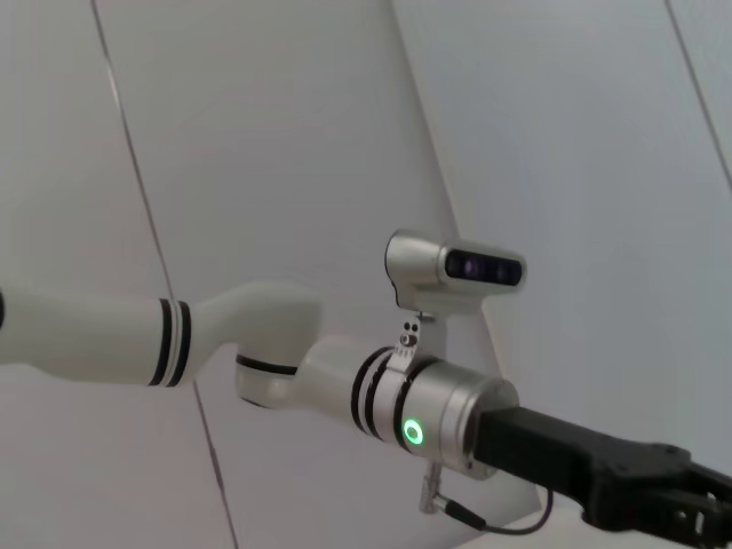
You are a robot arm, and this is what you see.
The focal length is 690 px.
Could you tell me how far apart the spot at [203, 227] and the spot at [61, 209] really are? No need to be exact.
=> about 15 centimetres
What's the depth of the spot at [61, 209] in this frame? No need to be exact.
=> about 75 centimetres
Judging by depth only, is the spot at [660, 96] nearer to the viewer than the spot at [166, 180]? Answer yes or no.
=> yes
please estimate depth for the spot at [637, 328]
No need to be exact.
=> about 74 centimetres
